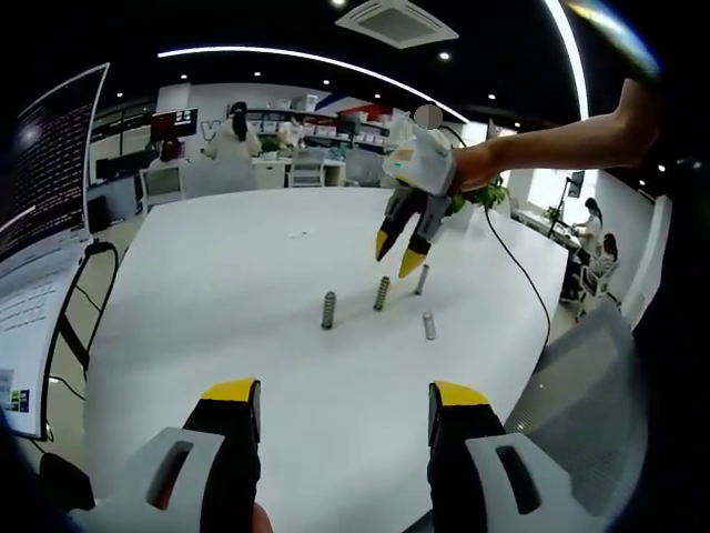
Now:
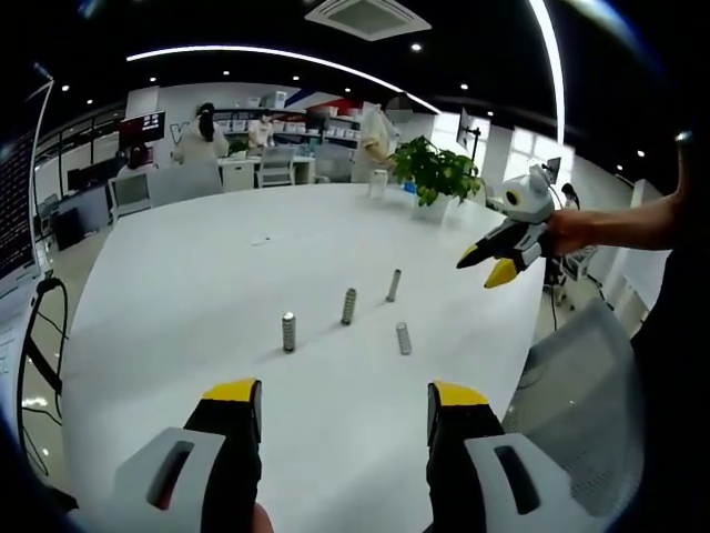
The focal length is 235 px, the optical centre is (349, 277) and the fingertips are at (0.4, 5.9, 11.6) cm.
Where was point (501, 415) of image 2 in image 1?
[508, 411]
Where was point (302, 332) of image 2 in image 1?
[339, 312]
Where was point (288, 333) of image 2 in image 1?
[329, 310]
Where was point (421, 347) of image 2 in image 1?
[445, 335]
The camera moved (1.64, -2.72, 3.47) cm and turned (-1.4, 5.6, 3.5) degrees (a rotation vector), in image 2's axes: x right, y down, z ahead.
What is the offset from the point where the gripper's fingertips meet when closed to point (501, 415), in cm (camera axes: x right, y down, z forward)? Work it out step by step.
Same point in image 1: (508, 411)
Lens distortion: too large to triangulate
Estimated depth ≈ 21.5 cm
Right of the camera ≈ 19.6 cm
Down from the camera ≈ 17.8 cm
Offset = (right, down, depth) - fingertips = (19.6, 17.8, 21.5) - (0.4, 5.9, 11.6) = (19.2, 11.9, 9.9) cm
Is that point where the fingertips would close? no
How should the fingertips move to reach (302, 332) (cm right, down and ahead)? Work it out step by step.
Same point in image 1: (339, 312)
Lens distortion: small
Without the rotation = (339, 312) rotated by (1.4, -5.6, -3.5) degrees = (318, 308)
Disparity in y = 308 - 332 = -24 px
Pixels from centre = 308 - 277 = 31 px
Depth = (focal length · move down - pixels from centre · move ahead) / disparity = (235 · (-2.72) - 31 · 3.47) / (-24) = (-639.2 - 107.57) / (-24) = -746.77 / (-24) = 31.1 cm
Right of the camera ≈ -6.5 cm
Down from the camera ≈ 7.6 cm
Offset = (right, down, depth) - fingertips = (-6.5, 7.6, 31.1) - (0.4, 5.9, 11.6) = (-6.9, 1.7, 19.5) cm
Is that point where the fingertips would close? no
